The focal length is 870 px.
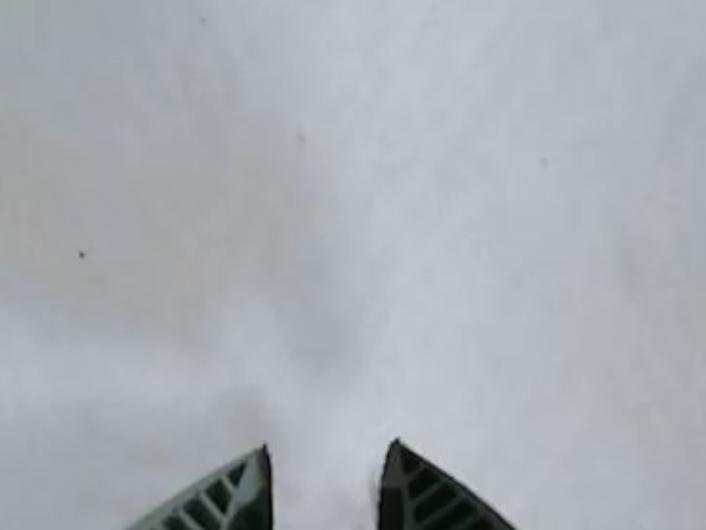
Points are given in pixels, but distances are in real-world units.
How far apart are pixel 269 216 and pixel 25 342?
0.162ft

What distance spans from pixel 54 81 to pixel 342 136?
4.9 cm

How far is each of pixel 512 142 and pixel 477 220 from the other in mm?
15

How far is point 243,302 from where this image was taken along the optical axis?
15.5 centimetres

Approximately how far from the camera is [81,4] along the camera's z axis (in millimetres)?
141

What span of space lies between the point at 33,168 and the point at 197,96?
3.1 cm

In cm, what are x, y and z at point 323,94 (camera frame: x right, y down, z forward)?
(-0.5, -2.9, 14.8)

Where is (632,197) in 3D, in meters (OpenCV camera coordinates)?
(0.049, -0.012, 0.158)

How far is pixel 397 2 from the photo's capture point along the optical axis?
146 millimetres

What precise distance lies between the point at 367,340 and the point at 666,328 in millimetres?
55

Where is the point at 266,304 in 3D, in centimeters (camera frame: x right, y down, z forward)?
(-1.6, 0.7, 15.5)

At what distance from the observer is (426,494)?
117mm

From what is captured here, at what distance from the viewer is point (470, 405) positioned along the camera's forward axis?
0.536 feet

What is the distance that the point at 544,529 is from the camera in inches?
6.72

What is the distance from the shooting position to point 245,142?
0.487ft

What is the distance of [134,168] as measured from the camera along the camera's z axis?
5.81 inches

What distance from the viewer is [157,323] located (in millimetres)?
154

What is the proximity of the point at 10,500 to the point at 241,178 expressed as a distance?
0.075 metres
